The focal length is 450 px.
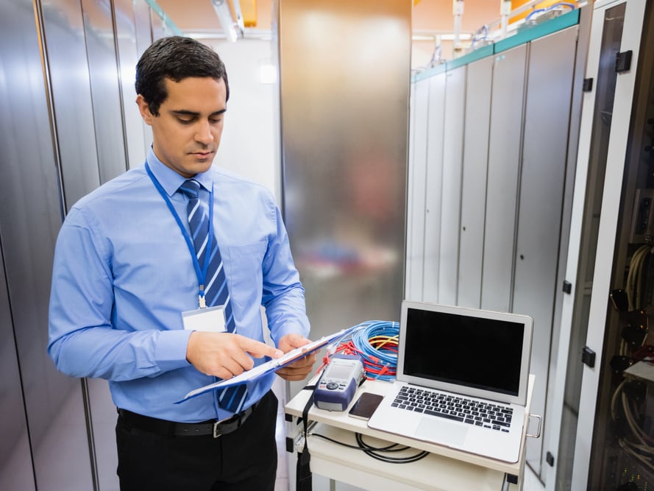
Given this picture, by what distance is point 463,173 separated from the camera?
3510 millimetres

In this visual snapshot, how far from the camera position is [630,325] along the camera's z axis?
71.6 inches

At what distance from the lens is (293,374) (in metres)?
1.19

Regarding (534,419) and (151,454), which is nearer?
(151,454)

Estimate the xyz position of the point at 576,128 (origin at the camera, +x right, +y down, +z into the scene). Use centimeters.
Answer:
(118, -56, 218)

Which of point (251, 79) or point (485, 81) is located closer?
point (485, 81)

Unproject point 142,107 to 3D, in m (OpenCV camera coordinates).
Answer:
(-0.47, -0.35, 1.13)

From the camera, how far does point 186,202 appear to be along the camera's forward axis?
122 centimetres

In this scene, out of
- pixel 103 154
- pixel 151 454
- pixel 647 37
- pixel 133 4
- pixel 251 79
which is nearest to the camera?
pixel 151 454

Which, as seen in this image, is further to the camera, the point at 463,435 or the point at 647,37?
the point at 647,37

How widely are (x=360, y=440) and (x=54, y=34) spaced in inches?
74.9

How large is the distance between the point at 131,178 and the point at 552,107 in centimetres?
210

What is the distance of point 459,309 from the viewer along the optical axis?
157cm

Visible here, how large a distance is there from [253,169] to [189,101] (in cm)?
494

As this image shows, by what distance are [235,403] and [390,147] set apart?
1.60 m

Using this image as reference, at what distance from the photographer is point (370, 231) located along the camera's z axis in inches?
96.1

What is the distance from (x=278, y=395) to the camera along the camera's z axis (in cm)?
336

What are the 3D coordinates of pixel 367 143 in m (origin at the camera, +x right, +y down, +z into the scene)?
(0.21, -0.52, 2.33)

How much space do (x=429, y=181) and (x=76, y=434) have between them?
11.1 feet

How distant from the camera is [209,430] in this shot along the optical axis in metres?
1.18

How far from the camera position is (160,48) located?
108cm

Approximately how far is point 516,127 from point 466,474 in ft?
6.68

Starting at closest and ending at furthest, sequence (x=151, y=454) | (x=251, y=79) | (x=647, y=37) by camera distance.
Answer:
(x=151, y=454) < (x=647, y=37) < (x=251, y=79)
